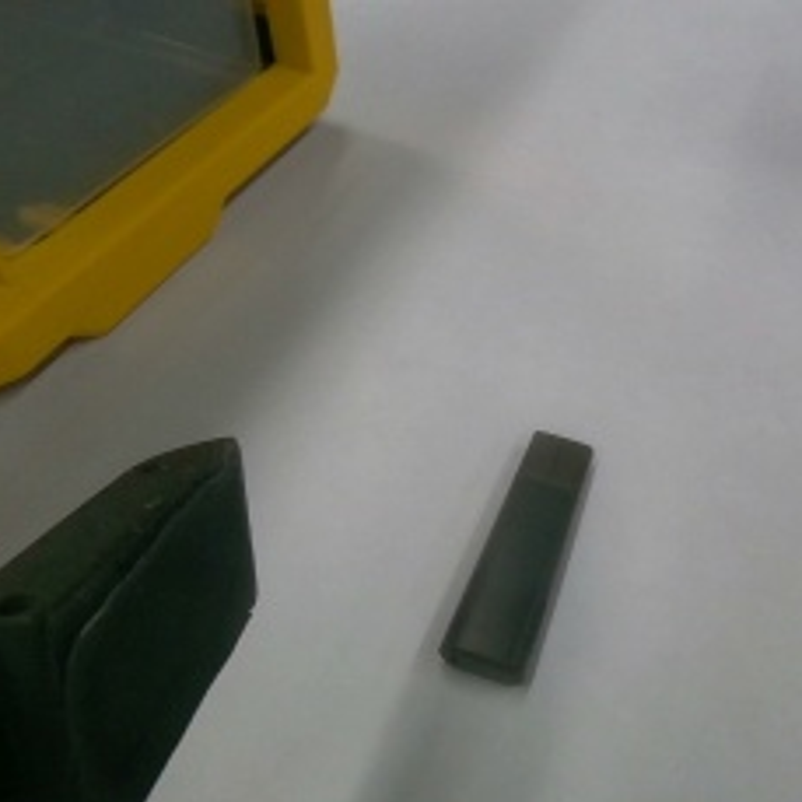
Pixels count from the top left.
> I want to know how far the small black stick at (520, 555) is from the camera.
It's roughly 17.1 centimetres from the lens.
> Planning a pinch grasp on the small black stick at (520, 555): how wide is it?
Somewhere near 1.8 centimetres.
